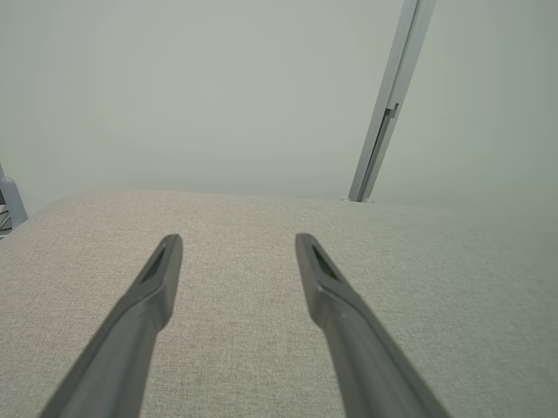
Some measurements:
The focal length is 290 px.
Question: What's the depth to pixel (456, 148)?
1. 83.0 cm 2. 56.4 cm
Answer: 1

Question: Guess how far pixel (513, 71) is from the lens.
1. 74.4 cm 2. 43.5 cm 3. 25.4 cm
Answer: 1

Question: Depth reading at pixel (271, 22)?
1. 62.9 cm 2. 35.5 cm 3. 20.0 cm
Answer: 1

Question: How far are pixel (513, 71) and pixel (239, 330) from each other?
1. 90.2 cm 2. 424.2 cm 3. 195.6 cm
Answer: 1

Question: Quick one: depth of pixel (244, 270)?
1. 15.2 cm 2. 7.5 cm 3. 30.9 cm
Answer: 3

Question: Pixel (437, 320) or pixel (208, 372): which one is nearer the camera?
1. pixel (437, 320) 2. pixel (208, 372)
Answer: 2

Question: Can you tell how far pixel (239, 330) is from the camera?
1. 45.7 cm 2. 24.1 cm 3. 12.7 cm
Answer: 2

